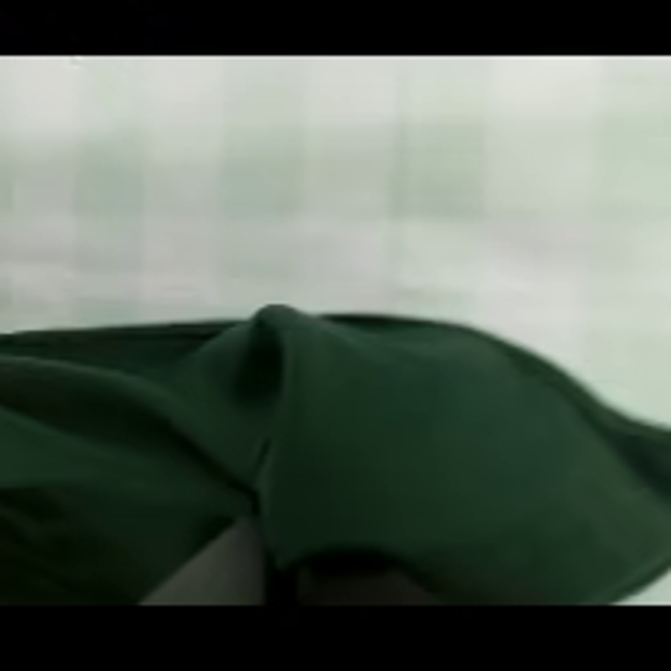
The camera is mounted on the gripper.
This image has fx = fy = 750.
**Question:** From this vantage point, how far off is pixel (129, 152) in cm? Number only.
**Answer:** 36.4

**Question:** Checking: how far is pixel (623, 247) from my camera right now in cm? Number only.
**Answer:** 30.4

**Question:** I want to know how far pixel (135, 116) is from pixel (659, 198). Use cm. Number only.
**Answer:** 23.5

**Question:** how far away is pixel (659, 198) from the camera in this shot
Use cm. Number only.
**Answer:** 30.2

**Question:** Measure the straight-line distance from pixel (564, 103) to pixel (129, 152). Use cm. Number only.
**Answer:** 19.8

**Question:** Estimate how far from the lens pixel (564, 103) is. Use cm. Number only.
**Answer:** 31.3

